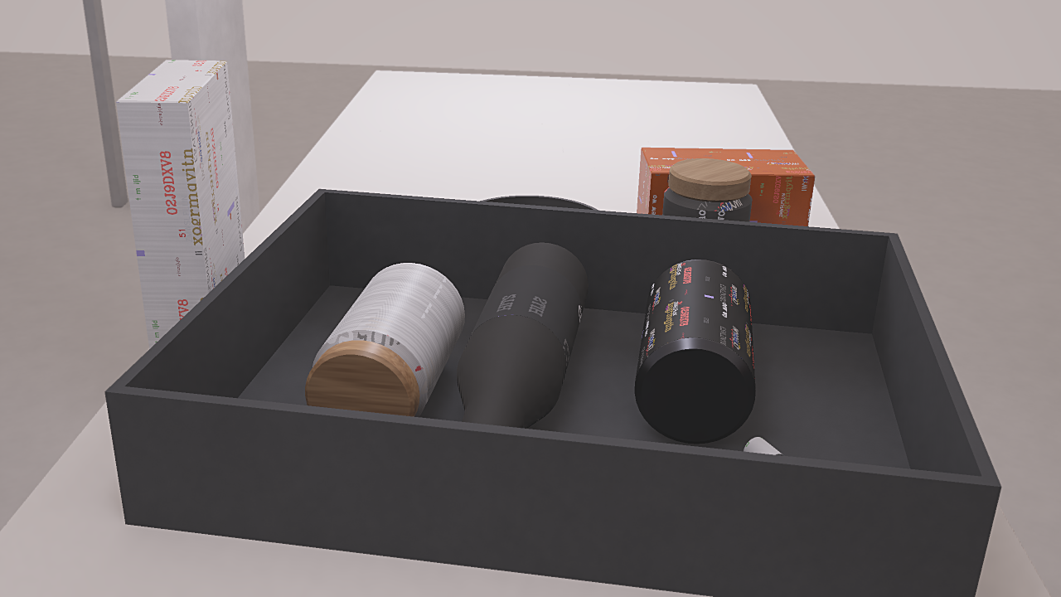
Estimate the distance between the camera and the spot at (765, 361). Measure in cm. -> Estimated at 70.9 cm.
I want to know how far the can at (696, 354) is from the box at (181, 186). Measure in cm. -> They're about 29.2 cm apart.
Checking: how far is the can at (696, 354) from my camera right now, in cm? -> The camera is 58.7 cm from the can at (696, 354).
